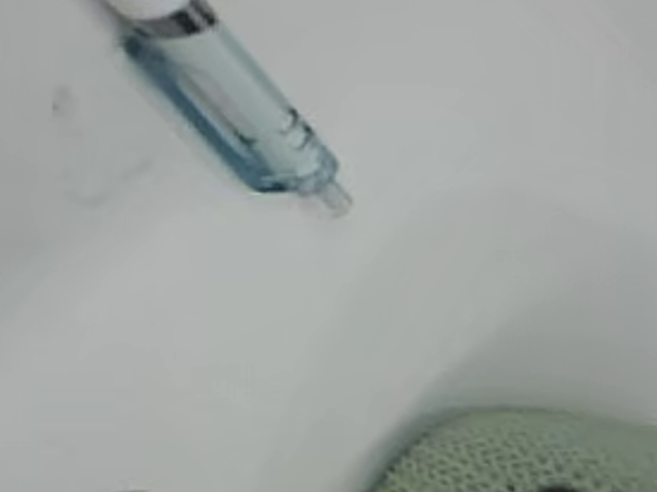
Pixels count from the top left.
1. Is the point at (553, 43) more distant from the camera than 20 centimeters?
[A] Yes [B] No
[A]
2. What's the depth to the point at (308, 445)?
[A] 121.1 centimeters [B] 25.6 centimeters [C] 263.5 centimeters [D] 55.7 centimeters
[B]
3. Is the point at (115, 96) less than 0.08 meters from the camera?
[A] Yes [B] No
[B]
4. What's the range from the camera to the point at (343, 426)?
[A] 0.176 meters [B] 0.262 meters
[B]
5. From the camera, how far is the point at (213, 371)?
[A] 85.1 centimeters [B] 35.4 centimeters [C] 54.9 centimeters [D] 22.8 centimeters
[D]
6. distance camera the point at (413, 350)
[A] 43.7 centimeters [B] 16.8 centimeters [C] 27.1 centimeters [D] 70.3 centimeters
[C]
